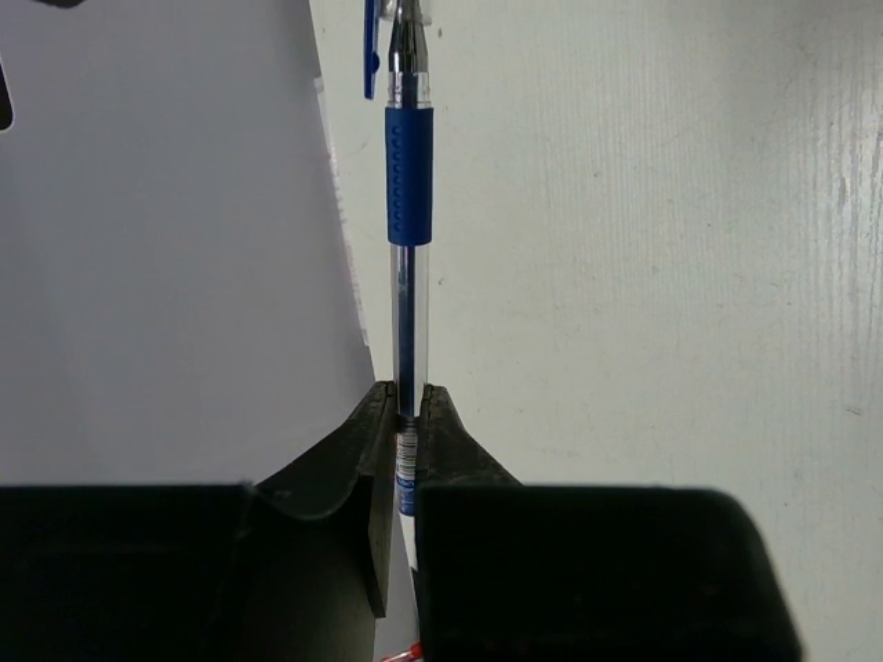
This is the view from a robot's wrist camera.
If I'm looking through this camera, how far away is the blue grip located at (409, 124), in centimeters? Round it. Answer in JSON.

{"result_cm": 11}

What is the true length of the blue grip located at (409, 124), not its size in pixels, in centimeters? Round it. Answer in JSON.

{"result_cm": 3}

